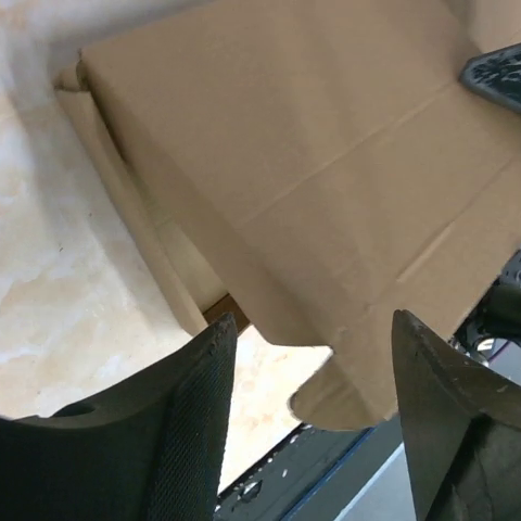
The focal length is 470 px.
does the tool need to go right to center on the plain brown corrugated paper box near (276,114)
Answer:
no
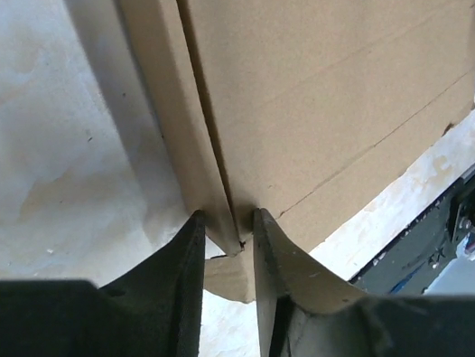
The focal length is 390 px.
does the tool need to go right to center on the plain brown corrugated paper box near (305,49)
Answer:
yes
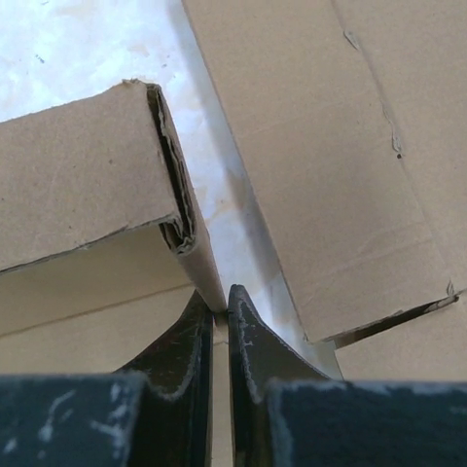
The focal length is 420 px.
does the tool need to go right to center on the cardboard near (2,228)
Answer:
no
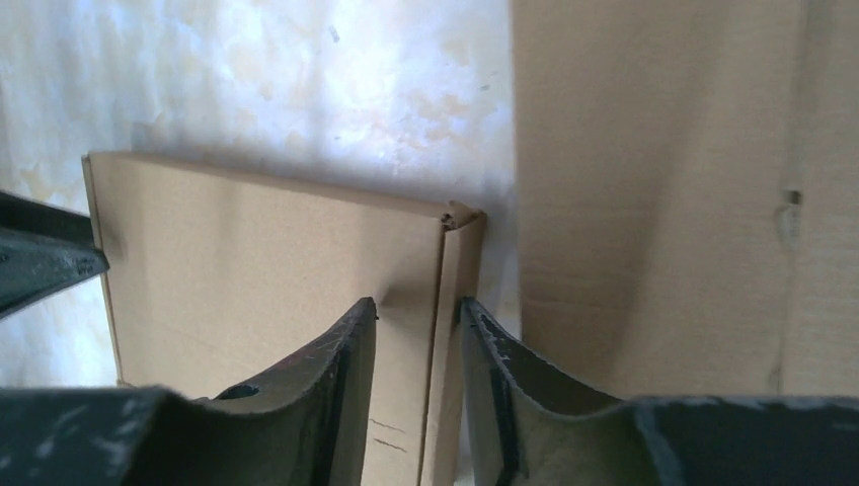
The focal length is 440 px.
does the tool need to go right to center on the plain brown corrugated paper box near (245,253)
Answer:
no
